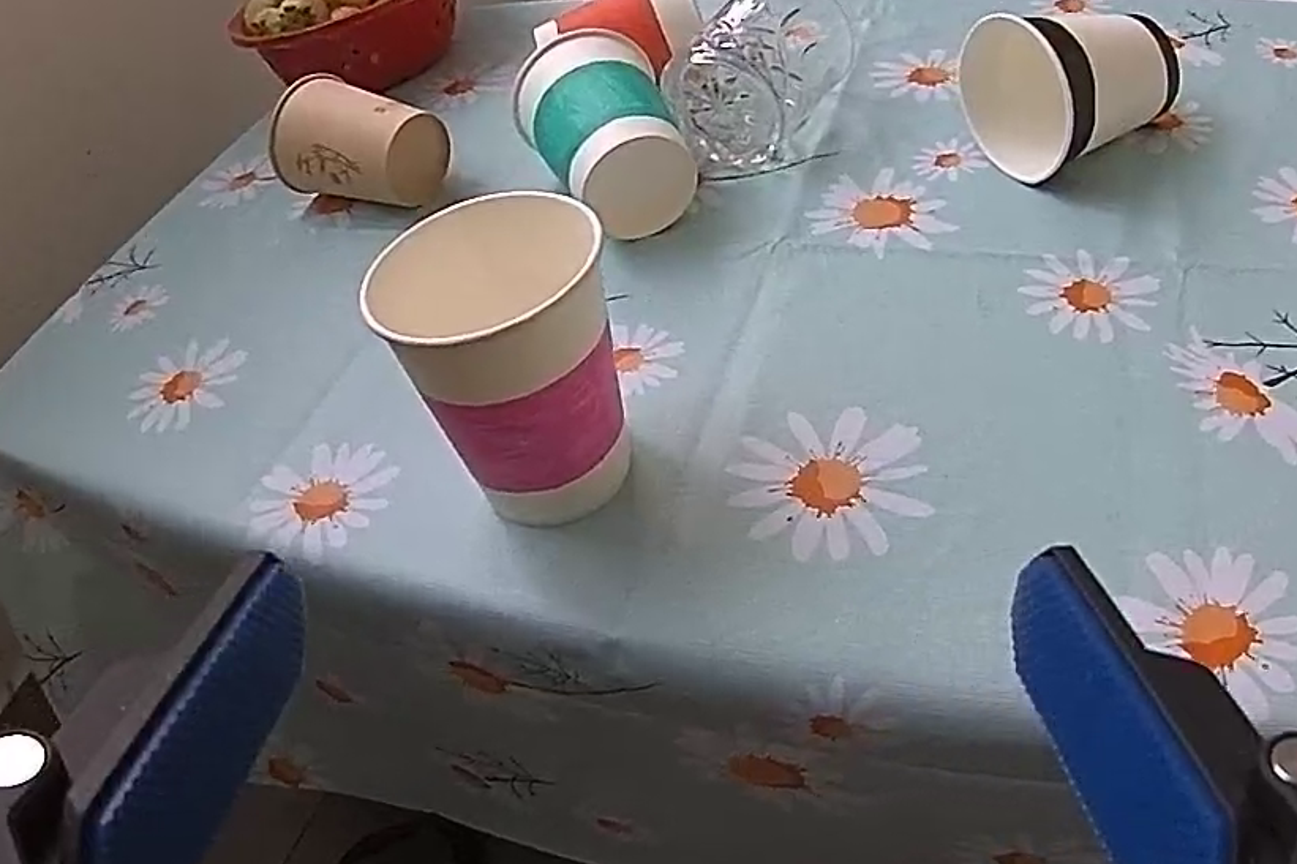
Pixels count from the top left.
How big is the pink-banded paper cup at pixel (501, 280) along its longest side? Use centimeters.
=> 10.6cm
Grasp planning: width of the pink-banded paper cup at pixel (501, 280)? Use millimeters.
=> 60mm
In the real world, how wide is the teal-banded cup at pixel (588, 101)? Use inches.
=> 2.3in
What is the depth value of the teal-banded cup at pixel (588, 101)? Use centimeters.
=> 42.7cm
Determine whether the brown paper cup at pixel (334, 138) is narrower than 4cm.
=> no
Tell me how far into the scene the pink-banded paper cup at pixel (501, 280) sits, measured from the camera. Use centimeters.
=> 30.9cm
